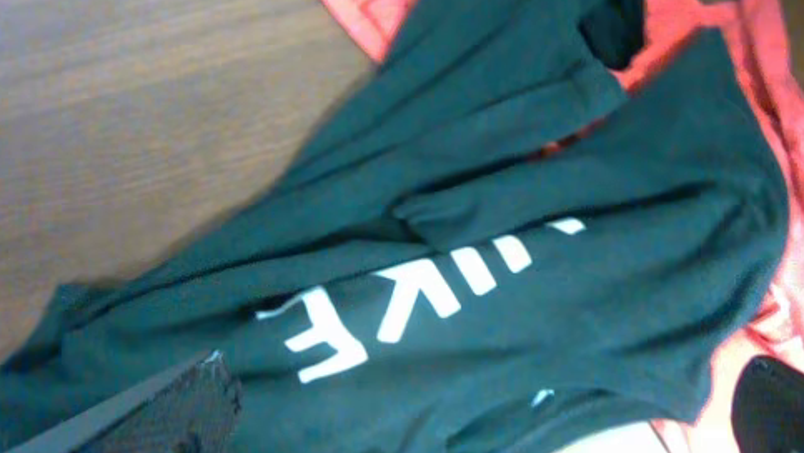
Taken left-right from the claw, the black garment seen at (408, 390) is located 5 cm left.
